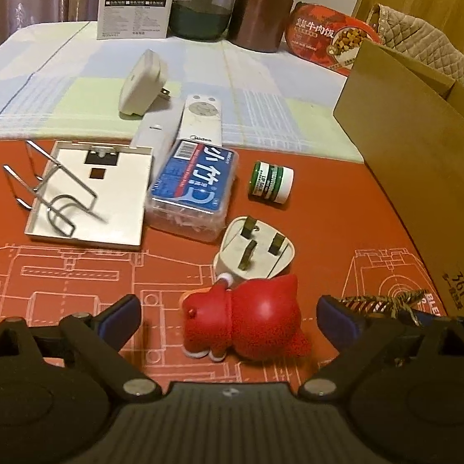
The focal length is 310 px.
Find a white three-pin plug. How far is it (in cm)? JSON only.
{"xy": [254, 254], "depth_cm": 20.4}
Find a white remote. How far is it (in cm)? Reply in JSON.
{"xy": [201, 120], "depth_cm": 30.5}
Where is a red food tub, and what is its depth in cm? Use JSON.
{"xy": [333, 39], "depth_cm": 53.4}
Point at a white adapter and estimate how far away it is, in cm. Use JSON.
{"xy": [141, 85], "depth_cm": 27.9}
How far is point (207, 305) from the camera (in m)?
0.158
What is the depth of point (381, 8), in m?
0.530
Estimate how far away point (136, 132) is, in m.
0.275
